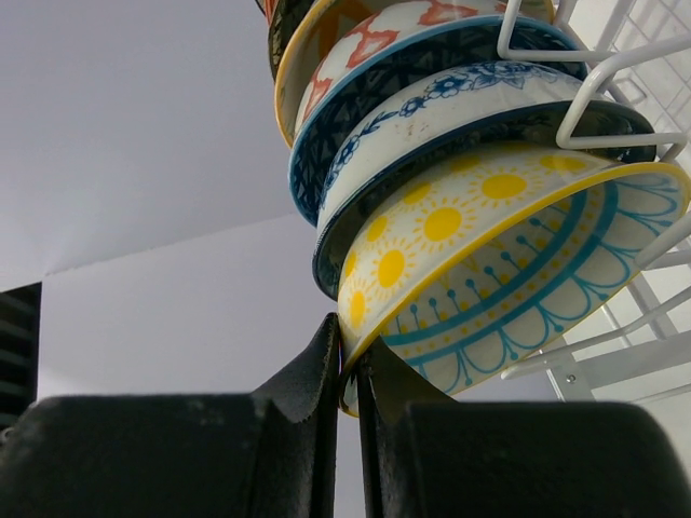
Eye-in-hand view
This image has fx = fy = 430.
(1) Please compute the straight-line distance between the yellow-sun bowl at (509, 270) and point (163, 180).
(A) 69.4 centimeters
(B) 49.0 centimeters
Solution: (A) 69.4 centimeters
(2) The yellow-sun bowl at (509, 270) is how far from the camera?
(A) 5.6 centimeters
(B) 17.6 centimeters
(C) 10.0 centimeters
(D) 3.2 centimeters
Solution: (B) 17.6 centimeters
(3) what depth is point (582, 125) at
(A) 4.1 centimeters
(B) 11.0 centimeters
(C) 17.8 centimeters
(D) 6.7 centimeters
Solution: (B) 11.0 centimeters
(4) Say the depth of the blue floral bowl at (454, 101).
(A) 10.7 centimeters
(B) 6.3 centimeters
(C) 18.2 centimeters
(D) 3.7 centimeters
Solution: (A) 10.7 centimeters
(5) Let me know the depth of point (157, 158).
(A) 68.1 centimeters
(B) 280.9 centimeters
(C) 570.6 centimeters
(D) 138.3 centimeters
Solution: (A) 68.1 centimeters
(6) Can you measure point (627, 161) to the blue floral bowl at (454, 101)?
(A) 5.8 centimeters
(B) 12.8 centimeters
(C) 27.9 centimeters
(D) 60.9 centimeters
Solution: (A) 5.8 centimeters
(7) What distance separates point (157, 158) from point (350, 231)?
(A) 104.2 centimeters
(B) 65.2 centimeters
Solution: (B) 65.2 centimeters
